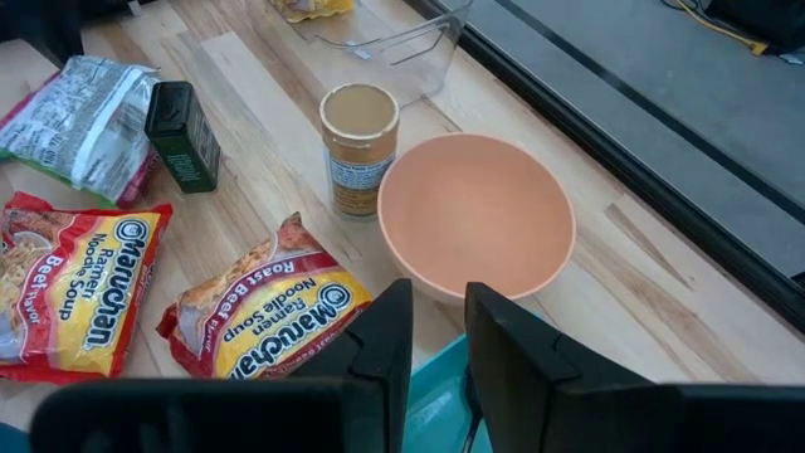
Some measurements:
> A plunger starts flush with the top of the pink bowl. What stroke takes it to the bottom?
6.3 cm
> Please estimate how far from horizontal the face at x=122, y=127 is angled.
56°
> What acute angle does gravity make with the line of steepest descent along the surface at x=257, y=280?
78°
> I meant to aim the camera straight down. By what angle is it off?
31°
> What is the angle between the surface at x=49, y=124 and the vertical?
85°
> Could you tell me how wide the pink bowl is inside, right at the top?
13.7 cm
